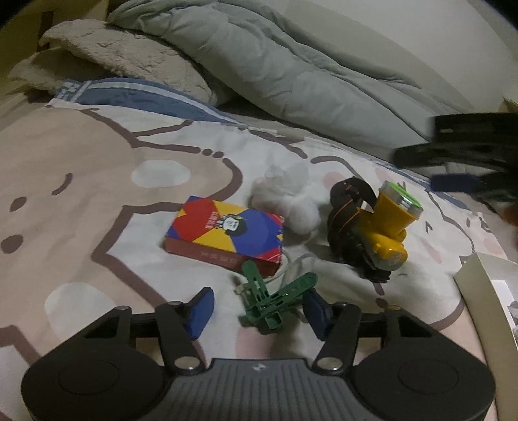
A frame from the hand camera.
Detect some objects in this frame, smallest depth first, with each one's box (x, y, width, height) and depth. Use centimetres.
- green plastic clip: [242, 261, 76, 69]; 15.5 cm
- colorful card box: [165, 196, 118, 81]; 18.8 cm
- white plush toy: [251, 163, 70, 72]; 22.9 cm
- gray blanket: [107, 0, 353, 156]; 39.2 cm

